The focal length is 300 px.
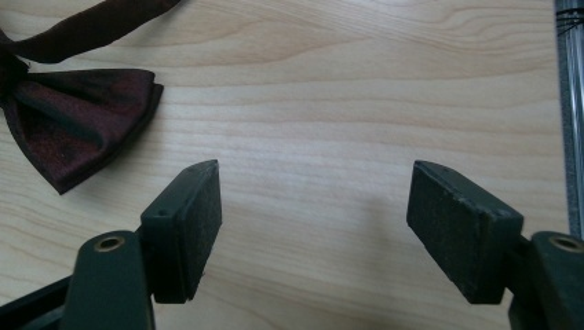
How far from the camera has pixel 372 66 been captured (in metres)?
0.14

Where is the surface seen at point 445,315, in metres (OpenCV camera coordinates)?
(0.057, 0.056, 0.111)

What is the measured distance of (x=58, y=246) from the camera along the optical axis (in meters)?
0.12

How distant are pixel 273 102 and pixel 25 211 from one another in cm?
11.1

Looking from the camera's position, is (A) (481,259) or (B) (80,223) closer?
(A) (481,259)

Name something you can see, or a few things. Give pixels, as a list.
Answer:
- bow tie (76, 124)

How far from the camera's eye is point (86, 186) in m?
0.12

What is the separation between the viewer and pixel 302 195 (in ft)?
0.40

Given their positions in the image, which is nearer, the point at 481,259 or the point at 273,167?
the point at 481,259

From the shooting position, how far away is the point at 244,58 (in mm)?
140

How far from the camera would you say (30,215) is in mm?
121

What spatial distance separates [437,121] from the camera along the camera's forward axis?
0.430 ft

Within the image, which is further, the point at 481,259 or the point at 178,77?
the point at 178,77

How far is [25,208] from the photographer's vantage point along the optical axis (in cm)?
12.1

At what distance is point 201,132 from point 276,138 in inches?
1.28

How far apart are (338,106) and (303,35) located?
0.04m

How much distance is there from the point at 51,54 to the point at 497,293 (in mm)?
163

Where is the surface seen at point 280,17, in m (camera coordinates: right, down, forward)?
(-0.006, -0.073, 0.147)
